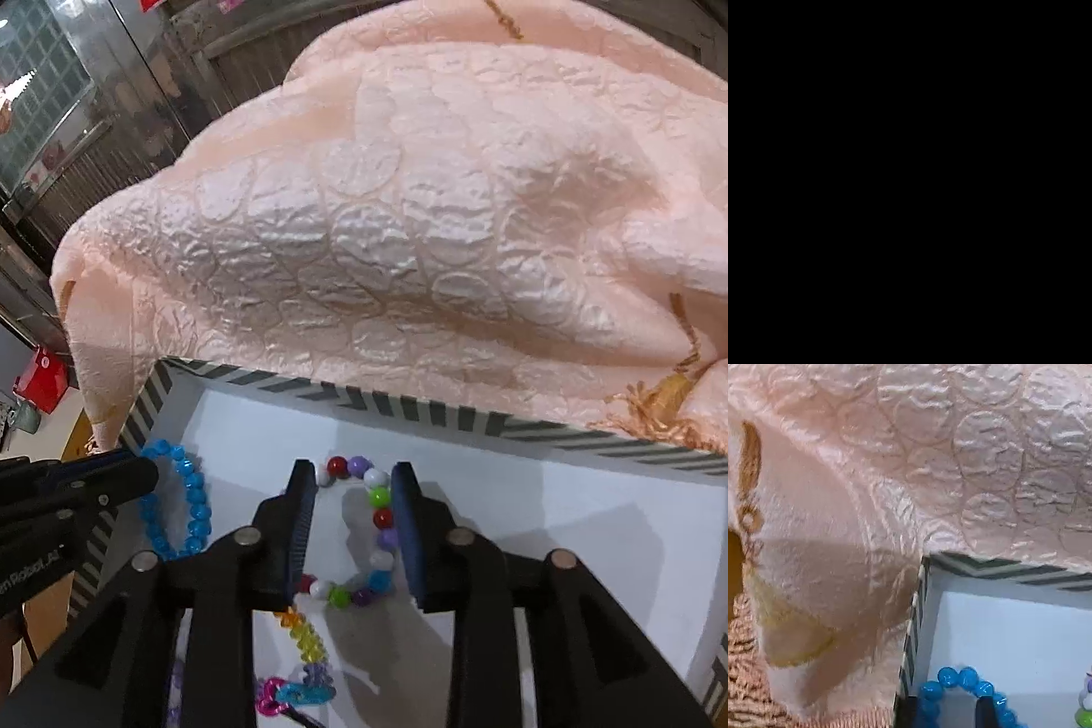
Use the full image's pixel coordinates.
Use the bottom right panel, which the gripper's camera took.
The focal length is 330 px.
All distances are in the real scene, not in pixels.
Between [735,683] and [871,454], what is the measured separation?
13.9 cm

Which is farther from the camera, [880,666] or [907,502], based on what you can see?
[907,502]

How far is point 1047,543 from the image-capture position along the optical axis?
6.84 inches

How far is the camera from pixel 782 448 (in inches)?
4.59

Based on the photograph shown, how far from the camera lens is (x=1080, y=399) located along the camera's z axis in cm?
10.5

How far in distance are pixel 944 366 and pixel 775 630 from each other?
0.387 feet

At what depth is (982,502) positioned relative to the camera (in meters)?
0.16

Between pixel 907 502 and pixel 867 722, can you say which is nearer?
pixel 867 722

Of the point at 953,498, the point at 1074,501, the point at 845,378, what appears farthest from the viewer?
the point at 953,498

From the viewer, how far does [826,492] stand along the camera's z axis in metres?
0.13

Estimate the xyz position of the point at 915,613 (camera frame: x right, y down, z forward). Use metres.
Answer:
(0.002, 0.027, 0.127)

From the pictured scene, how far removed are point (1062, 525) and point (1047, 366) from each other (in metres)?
0.09

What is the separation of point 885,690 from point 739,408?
0.498ft

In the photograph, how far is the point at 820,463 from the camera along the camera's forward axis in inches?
5.44

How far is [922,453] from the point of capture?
0.15 meters

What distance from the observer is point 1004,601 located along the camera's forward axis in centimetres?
16.5

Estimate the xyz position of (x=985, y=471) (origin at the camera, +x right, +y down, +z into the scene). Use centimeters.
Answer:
(3.3, -3.4, 14.2)

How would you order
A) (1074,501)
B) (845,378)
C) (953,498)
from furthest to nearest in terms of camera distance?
(953,498) > (1074,501) > (845,378)

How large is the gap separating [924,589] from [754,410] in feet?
0.39

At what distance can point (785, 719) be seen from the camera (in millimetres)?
140

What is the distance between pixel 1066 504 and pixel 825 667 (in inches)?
5.26

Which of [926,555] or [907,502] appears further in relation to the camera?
[907,502]

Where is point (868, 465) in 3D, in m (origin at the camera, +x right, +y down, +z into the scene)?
(-0.021, -0.040, 0.158)
